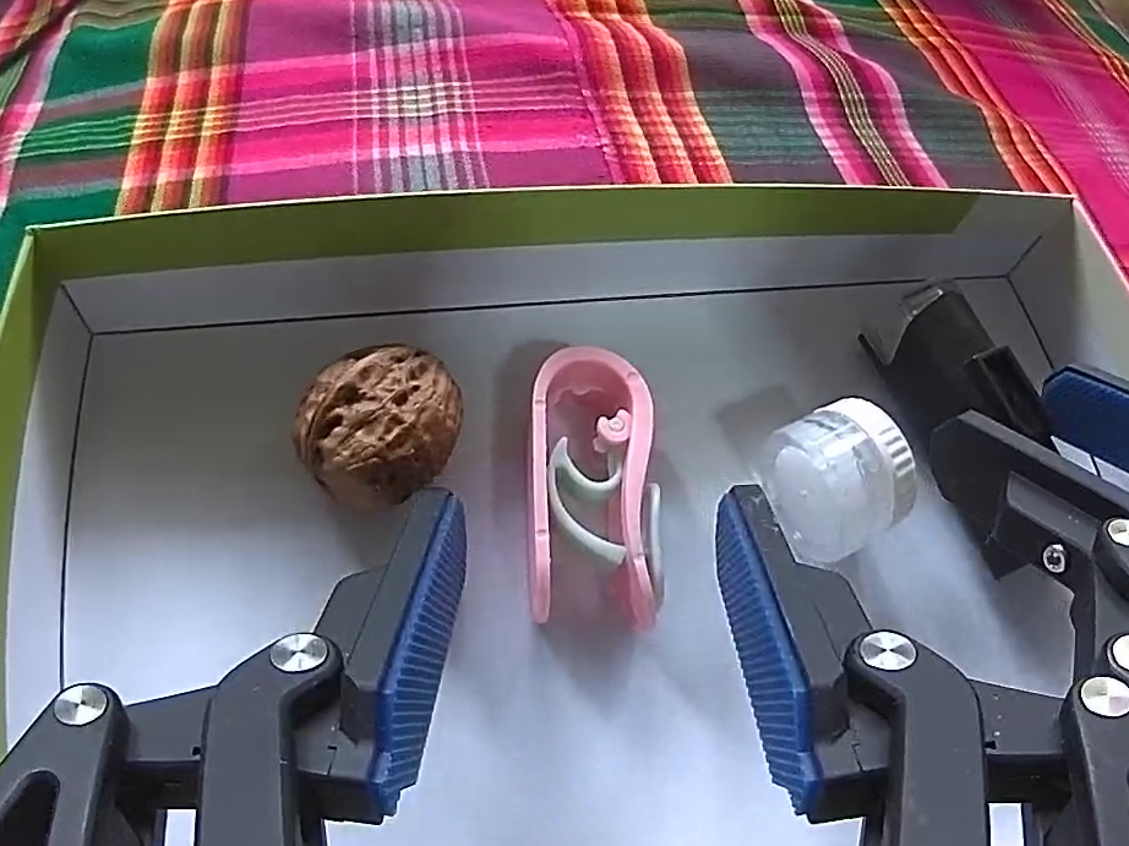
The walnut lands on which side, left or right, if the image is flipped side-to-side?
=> Right.
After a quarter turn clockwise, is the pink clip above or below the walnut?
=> Below.
